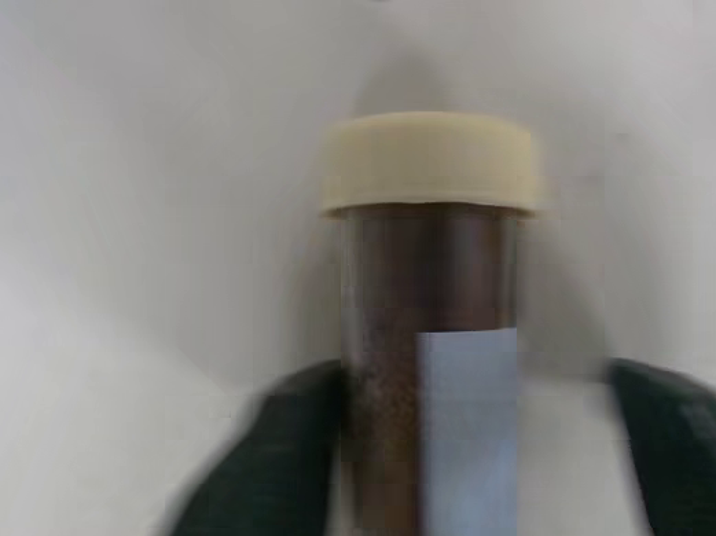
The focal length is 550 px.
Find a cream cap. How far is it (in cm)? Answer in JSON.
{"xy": [403, 157], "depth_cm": 7.6}
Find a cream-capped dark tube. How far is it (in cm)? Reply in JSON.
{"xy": [430, 191], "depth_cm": 7.7}
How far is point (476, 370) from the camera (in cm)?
8.4
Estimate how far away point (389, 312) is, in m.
0.082
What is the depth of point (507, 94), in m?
0.097
